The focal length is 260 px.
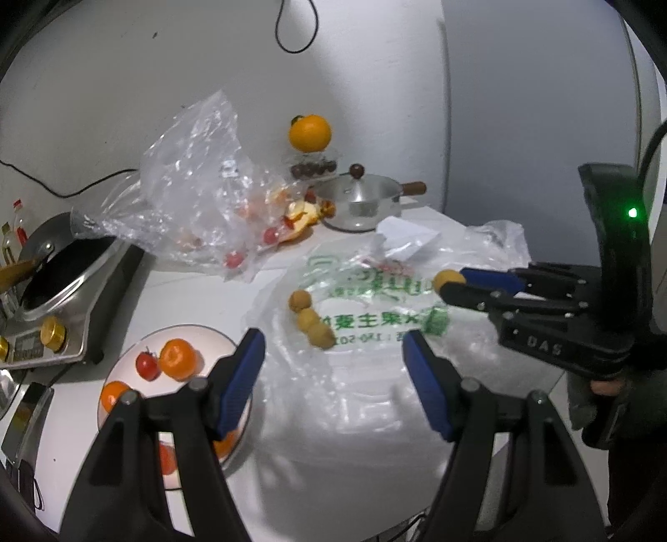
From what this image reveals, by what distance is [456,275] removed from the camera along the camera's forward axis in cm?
18.7

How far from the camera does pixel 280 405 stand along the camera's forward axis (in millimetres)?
195

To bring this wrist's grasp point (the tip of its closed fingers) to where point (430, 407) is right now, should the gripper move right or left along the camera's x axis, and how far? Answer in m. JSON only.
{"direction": "right", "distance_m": 0.036}

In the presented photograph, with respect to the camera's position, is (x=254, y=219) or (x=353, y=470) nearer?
(x=353, y=470)

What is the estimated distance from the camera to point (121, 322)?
0.944 feet

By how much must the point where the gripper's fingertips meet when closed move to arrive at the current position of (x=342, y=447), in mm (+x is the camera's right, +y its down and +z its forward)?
(9, 103, 32)

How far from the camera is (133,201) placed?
369mm

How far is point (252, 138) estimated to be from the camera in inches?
22.12

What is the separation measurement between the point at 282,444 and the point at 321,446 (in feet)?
0.101

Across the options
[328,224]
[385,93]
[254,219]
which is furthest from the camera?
[385,93]

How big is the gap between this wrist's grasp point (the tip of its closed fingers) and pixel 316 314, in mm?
137

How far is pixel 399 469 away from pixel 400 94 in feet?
2.856

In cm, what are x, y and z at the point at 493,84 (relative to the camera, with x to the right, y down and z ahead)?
(35.8, -40.8, 36.6)

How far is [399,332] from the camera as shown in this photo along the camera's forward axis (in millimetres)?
258

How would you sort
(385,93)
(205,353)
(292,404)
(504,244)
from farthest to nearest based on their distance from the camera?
(385,93) → (504,244) → (205,353) → (292,404)

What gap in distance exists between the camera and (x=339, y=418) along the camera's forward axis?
0.183 m

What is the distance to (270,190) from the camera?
403mm

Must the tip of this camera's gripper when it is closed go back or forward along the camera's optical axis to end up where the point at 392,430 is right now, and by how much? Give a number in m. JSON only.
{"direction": "forward", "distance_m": 0.040}

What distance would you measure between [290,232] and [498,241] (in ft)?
1.045

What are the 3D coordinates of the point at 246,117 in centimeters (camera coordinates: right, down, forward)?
(-21.1, -37.6, 52.6)

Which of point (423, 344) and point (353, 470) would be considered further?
point (353, 470)

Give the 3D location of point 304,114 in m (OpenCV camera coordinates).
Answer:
(-0.070, -0.407, 0.581)

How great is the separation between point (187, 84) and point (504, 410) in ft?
2.394

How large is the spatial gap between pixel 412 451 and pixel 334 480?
0.207ft

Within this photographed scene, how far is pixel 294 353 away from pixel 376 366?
0.082 metres

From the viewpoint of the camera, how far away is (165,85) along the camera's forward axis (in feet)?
1.286

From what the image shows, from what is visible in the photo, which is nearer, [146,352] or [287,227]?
[146,352]
